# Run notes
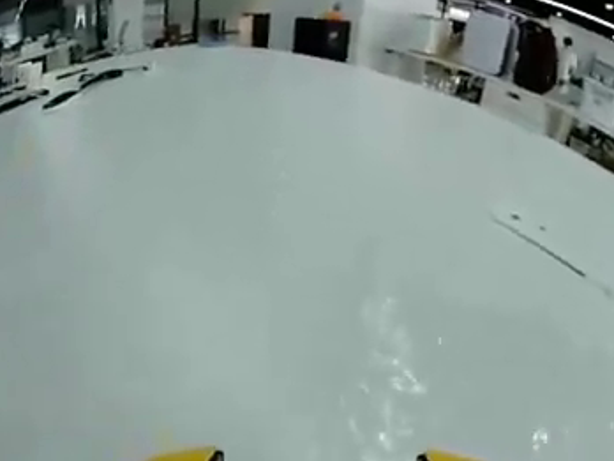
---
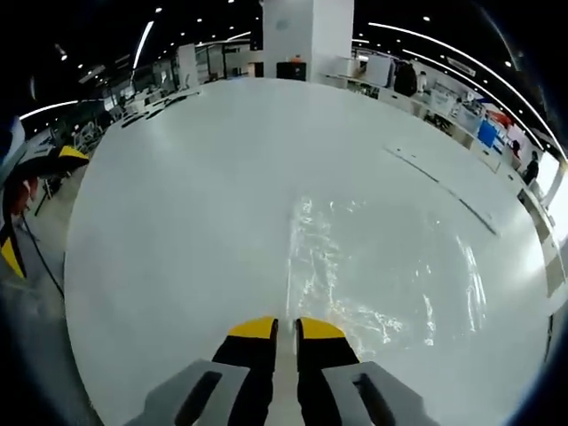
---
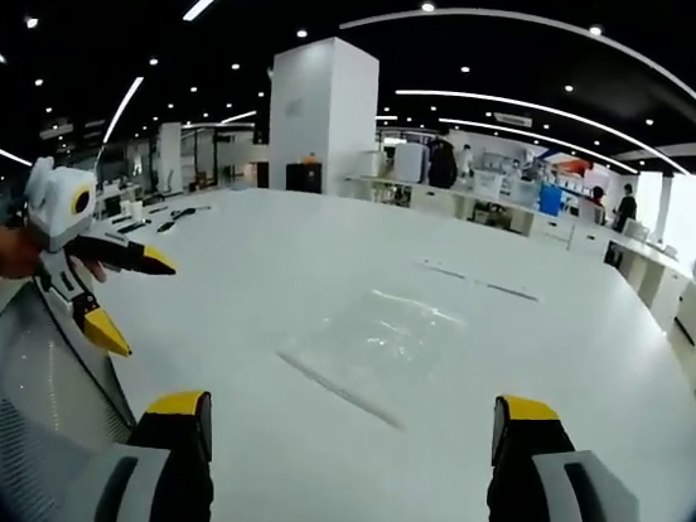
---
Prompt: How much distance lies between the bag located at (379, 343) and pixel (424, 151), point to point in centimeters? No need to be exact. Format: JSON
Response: {"estimate_cm": 248}

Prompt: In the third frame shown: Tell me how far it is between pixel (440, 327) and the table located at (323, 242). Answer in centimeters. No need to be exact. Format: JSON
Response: {"estimate_cm": 42}

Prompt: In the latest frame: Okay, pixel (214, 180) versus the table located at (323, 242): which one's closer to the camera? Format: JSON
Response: {"estimate": "table located at (323, 242)"}

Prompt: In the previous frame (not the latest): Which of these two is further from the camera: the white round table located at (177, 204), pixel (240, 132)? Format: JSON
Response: {"estimate": "pixel (240, 132)"}

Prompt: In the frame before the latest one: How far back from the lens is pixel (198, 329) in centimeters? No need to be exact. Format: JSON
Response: {"estimate_cm": 12}

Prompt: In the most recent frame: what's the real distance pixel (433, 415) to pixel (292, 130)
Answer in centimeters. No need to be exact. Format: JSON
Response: {"estimate_cm": 317}

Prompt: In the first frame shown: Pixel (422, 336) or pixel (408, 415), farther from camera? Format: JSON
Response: {"estimate": "pixel (422, 336)"}

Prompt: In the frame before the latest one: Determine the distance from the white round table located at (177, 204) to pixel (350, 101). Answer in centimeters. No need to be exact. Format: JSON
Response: {"estimate_cm": 74}

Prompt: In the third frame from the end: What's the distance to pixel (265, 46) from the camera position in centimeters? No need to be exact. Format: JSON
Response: {"estimate_cm": 306}

